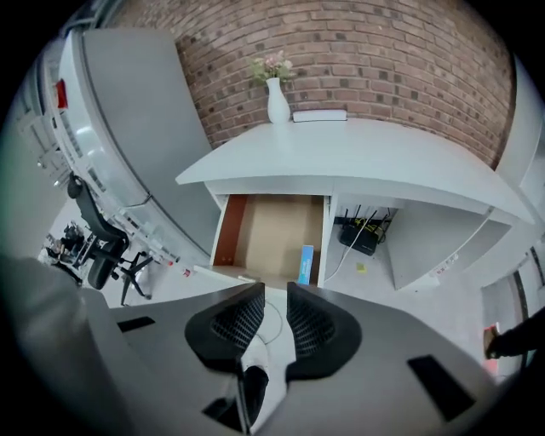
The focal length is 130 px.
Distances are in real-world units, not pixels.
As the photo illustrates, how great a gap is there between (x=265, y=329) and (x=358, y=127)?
3.688 feet

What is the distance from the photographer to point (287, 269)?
380 millimetres

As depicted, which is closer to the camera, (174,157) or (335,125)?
(335,125)

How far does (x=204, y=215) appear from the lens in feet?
2.605

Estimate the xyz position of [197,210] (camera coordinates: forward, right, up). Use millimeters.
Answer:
(737, -467, 49)

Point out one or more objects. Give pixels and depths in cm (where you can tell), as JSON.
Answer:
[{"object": "white desk", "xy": [358, 163]}, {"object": "white vase", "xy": [278, 101], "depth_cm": 49.8}, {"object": "flat book", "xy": [319, 115], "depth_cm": 46.4}, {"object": "black router", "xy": [365, 238], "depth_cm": 86.1}]

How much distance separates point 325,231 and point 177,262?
4.584ft

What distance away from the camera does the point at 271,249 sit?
0.413 m

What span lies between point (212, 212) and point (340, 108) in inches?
40.56

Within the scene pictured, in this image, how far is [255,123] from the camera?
702mm

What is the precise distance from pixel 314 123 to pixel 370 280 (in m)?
0.985

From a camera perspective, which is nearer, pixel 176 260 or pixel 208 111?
pixel 208 111

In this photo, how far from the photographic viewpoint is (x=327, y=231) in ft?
0.894

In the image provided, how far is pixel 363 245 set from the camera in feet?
2.725

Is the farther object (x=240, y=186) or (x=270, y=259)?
(x=270, y=259)

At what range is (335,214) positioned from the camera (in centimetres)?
97.0

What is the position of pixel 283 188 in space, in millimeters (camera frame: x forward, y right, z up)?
(285, 25, 68)

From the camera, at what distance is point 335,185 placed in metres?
0.241
